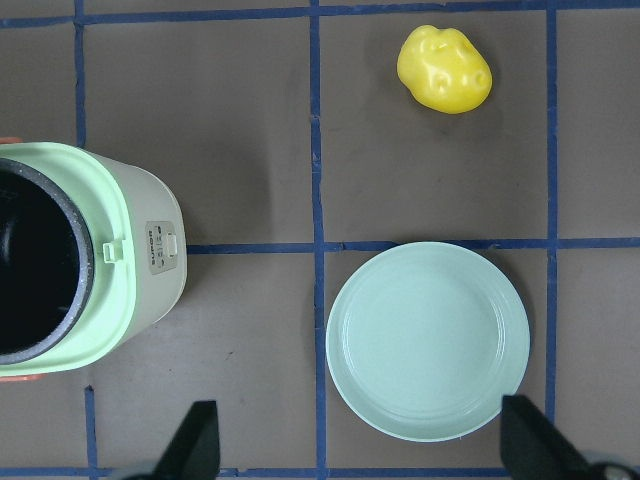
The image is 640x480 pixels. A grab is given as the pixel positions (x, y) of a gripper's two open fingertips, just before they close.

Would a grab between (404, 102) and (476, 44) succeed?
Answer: Yes

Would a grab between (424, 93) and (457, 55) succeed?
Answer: No

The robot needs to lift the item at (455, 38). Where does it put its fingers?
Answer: [[406, 105], [475, 43]]

